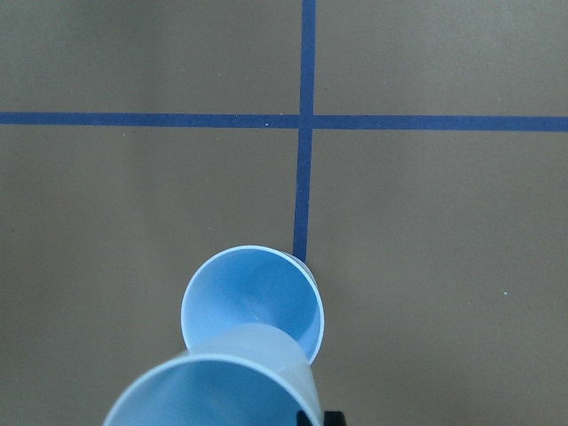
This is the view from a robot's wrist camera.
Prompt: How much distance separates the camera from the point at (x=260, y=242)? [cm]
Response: Estimated at 30.0 centimeters.

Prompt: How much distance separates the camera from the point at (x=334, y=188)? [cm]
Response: Estimated at 29.3 centimeters.

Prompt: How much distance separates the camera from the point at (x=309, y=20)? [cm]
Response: Estimated at 29.7 centimeters.

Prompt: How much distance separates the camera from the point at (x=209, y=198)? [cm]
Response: Estimated at 30.7 centimeters.

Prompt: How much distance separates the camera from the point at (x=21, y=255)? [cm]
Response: Estimated at 33.0 centimeters.

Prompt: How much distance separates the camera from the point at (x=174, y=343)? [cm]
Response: Estimated at 30.9 centimeters.

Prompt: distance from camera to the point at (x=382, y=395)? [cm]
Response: Roughly 28.6 centimeters.

